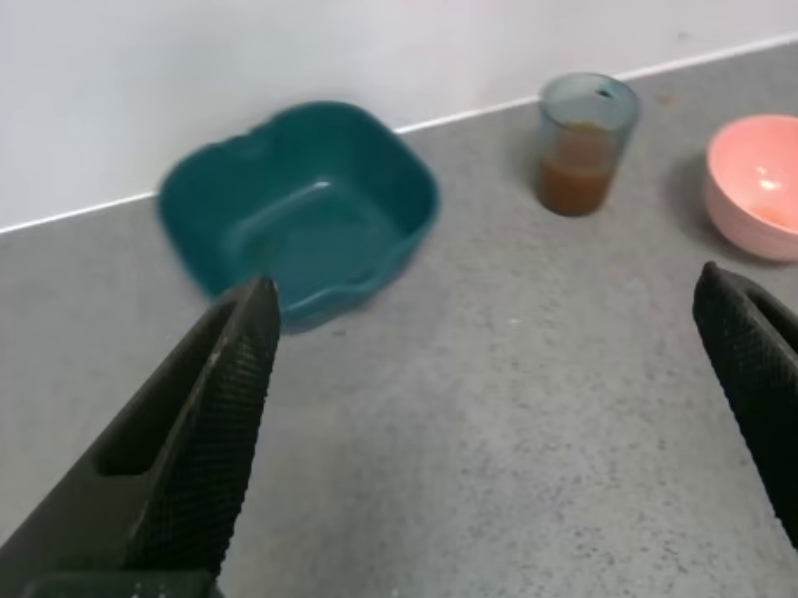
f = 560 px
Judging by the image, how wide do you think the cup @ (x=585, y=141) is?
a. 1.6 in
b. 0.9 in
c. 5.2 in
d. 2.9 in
d
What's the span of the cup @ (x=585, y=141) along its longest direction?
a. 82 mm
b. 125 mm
b
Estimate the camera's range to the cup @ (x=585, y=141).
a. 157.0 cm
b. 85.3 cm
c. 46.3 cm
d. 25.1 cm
c
